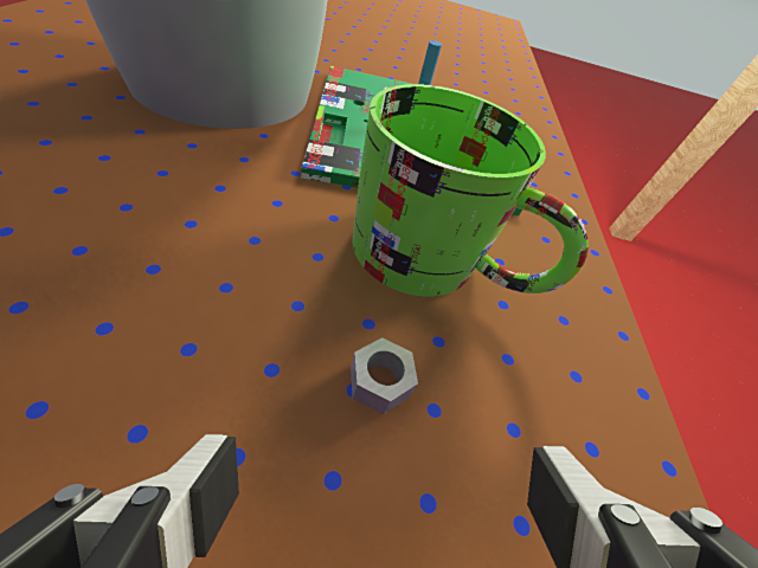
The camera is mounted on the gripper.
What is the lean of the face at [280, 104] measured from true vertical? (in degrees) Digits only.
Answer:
12
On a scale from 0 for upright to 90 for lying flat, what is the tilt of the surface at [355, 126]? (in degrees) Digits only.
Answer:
90
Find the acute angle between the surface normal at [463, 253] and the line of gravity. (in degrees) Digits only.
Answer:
87
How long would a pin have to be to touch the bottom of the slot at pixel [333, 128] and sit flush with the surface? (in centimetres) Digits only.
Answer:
0.7
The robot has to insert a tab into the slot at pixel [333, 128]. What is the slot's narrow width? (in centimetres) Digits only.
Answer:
1.9
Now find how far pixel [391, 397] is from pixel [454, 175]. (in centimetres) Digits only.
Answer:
9.1
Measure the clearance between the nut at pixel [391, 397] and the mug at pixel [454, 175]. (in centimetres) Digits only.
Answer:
4.1
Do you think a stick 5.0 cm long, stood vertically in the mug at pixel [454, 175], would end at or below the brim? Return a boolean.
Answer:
true
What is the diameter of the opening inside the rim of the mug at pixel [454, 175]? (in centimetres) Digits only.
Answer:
7.9
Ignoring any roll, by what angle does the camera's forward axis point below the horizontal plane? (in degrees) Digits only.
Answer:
48
